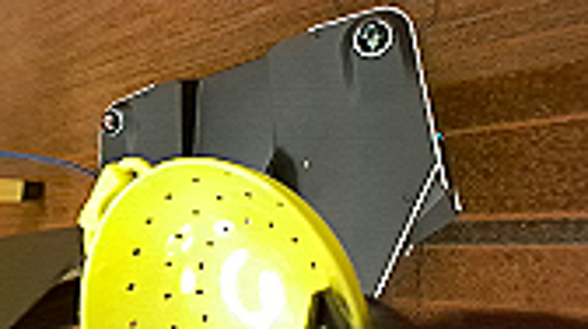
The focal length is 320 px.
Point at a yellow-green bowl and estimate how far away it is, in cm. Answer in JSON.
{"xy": [211, 253], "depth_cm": 15.4}
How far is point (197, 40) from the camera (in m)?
0.764
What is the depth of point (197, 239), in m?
0.154
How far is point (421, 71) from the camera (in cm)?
42.7
